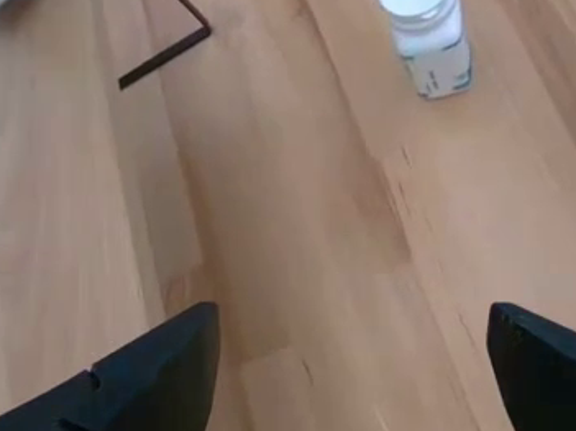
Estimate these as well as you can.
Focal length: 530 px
Say the depth of the point at [107, 90]. Use cm. Round it.
=> 26 centimeters
So how far is the point at [114, 81] from the point at [191, 389]? Use cm. Round it.
=> 22 centimeters
What depth would a depth sensor at the camera report for the point at [191, 389]? Use cm. Round it.
=> 9 centimeters
How far is the point at [158, 333] to the point at [425, 110]? Use cm. Round it.
=> 29 centimeters
How far away does the point at [425, 110] sit from the point where this was shot? Use cm. Round it.
=> 34 centimeters
What's the depth of the point at [114, 112] in this frame? Use cm. Round it.
=> 26 centimeters
